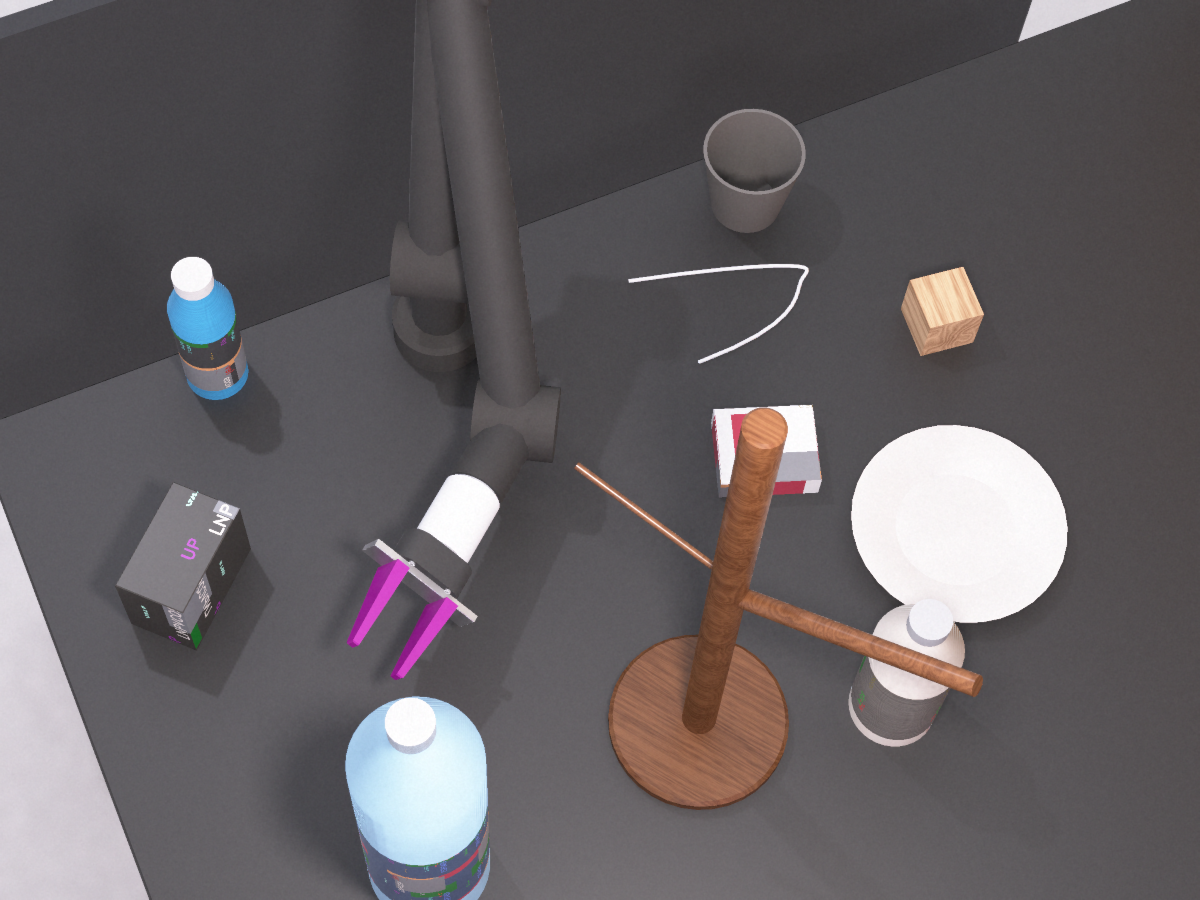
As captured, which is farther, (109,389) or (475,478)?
(109,389)

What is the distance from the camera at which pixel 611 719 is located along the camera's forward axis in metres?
1.608

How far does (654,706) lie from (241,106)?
70.4cm

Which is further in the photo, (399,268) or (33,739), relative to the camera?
(33,739)

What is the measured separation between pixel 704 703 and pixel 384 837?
0.922 ft

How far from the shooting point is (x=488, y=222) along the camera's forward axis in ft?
5.153

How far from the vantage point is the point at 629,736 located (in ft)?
5.254

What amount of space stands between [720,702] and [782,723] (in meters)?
0.070

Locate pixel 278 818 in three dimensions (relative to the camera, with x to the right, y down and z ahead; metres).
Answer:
(-0.234, 0.268, 1.579)

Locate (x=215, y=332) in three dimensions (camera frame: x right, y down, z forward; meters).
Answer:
(-0.290, -0.089, 1.638)

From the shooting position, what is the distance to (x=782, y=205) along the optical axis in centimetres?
179.6

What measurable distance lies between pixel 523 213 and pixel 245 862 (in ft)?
3.136

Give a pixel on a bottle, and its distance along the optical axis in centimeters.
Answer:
[206,331], 163.2 centimeters

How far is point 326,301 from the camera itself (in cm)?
177.2

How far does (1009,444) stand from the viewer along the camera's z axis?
1.714 metres

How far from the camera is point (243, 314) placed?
2255mm

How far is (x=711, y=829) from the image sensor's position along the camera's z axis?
1587mm

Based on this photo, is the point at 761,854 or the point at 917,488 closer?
the point at 761,854
